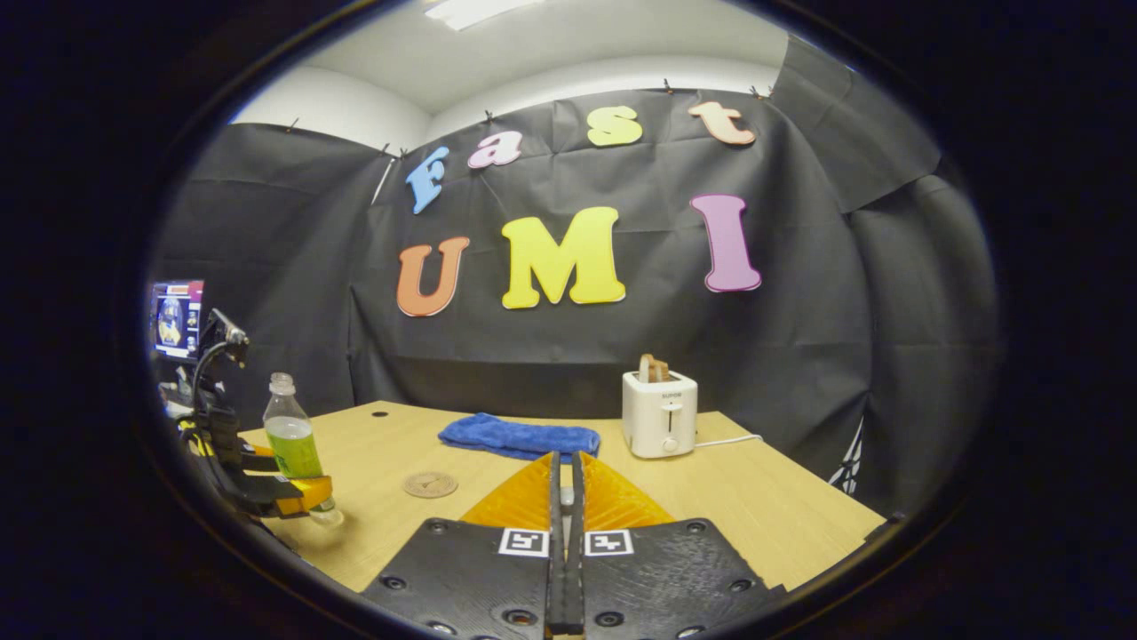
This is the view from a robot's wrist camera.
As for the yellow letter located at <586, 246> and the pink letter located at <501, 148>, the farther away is the pink letter.
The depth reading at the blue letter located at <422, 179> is 41.4 in.
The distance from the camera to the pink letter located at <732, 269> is 25.0 in.
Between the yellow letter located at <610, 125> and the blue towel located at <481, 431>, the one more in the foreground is the blue towel.
